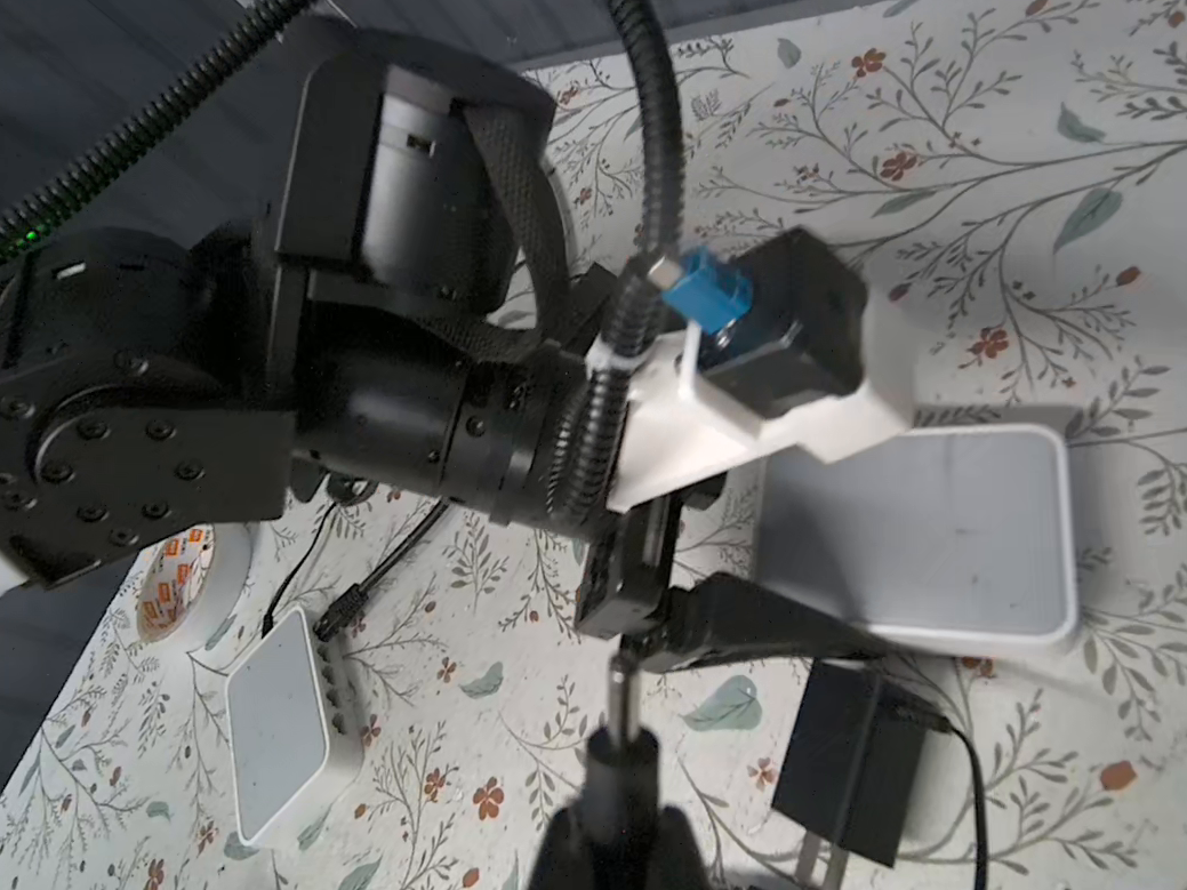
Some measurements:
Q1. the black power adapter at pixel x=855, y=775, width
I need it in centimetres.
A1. 3.9 centimetres

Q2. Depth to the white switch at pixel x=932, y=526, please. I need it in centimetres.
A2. 25.9 centimetres

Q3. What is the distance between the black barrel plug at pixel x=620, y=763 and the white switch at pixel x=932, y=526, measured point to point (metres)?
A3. 0.204 metres

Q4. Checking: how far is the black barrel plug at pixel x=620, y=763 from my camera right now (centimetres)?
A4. 8.4 centimetres

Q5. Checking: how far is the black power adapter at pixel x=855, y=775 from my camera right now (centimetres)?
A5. 23.2 centimetres

